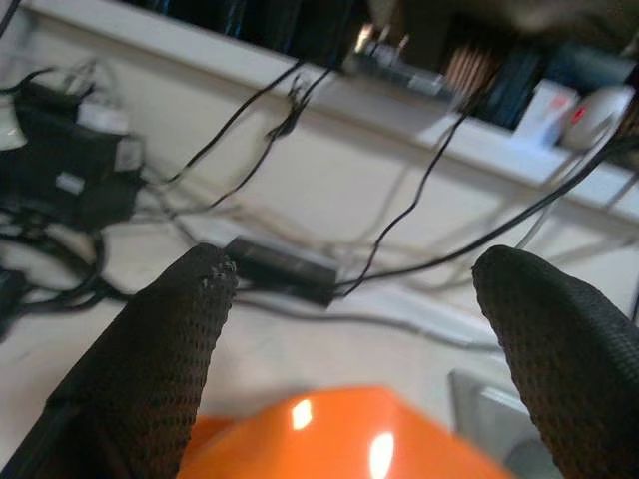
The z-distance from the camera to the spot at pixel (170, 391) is 67 mm.
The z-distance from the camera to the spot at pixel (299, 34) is 466 mm.
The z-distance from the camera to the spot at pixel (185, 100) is 492 mm.
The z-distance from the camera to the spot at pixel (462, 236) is 451 mm.
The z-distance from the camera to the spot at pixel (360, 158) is 460 mm.
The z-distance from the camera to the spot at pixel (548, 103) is 428 mm.
